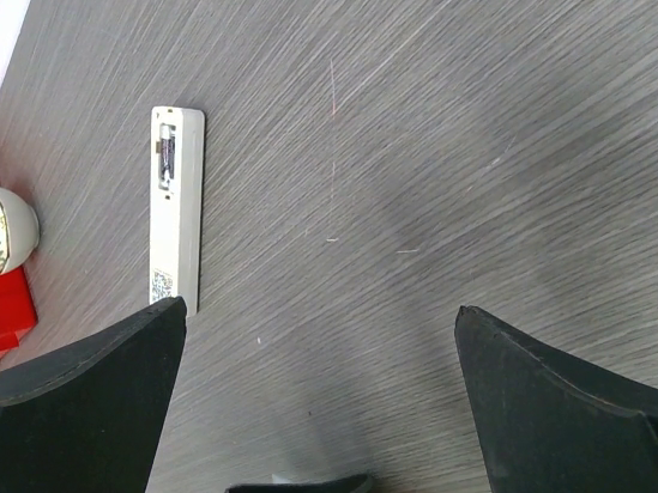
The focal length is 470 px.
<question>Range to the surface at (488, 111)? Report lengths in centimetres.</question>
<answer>20.0</answer>
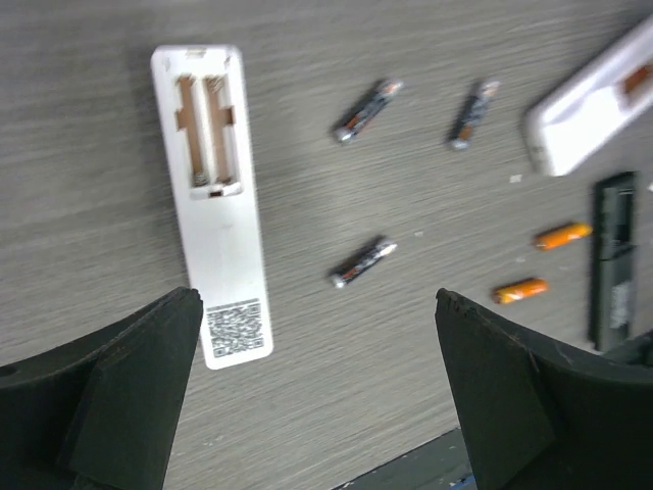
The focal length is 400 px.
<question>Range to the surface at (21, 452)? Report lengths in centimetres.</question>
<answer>6.2</answer>
